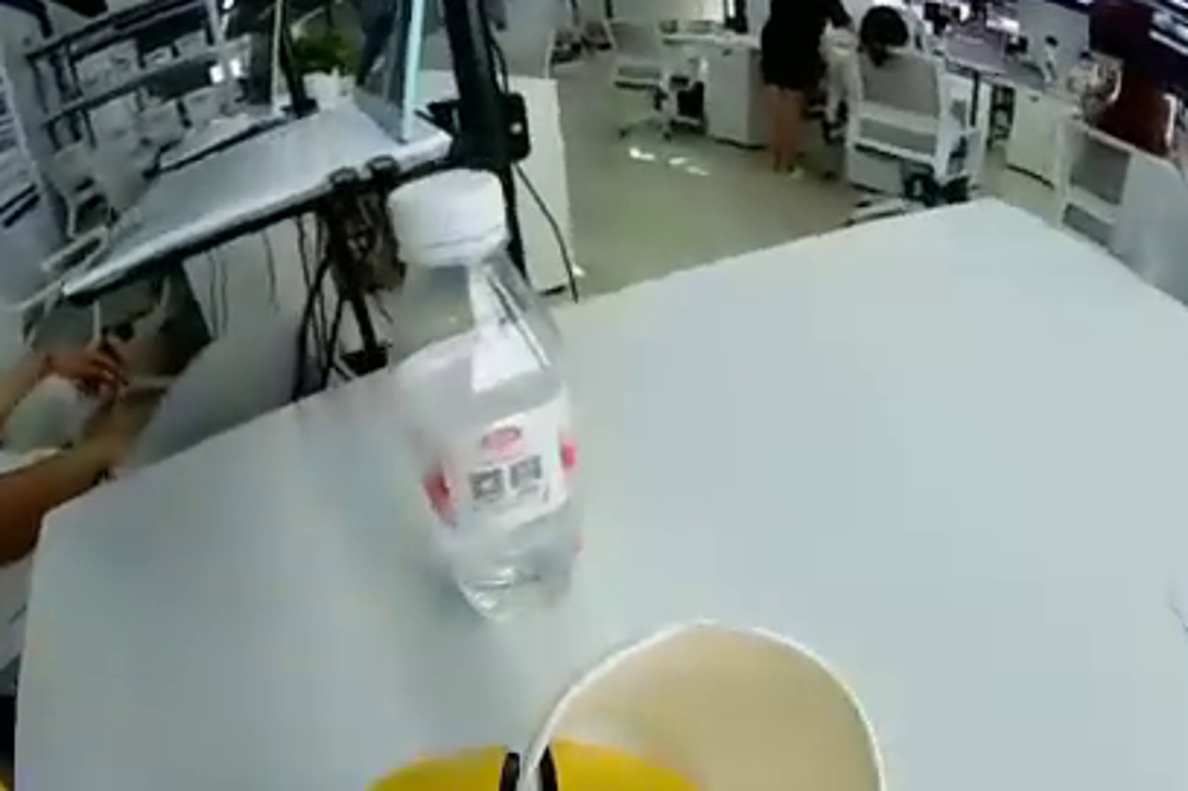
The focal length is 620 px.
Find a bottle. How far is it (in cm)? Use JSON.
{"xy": [477, 383], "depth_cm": 17.7}
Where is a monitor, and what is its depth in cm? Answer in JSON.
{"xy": [401, 56], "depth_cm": 31.1}
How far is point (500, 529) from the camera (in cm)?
21.0
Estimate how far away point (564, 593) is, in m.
0.26
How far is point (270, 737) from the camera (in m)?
0.23
